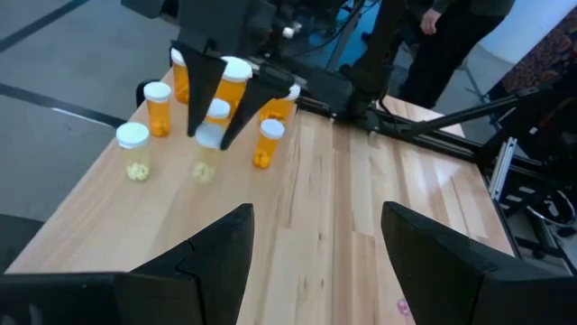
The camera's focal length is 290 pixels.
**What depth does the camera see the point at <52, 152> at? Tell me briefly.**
I'd estimate 133.1 cm.

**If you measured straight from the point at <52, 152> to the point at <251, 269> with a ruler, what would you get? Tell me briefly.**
Straight line: 150.8 cm.

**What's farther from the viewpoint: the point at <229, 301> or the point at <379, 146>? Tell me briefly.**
That would be the point at <379, 146>.

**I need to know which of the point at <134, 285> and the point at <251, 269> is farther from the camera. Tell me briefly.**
I'd go with the point at <251, 269>.

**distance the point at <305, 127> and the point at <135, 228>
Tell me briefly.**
Looks like 45.7 cm.

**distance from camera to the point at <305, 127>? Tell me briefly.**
Its depth is about 66.4 cm.

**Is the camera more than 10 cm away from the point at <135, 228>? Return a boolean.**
true

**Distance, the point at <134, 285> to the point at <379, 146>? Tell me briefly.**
Estimated: 70.2 cm.

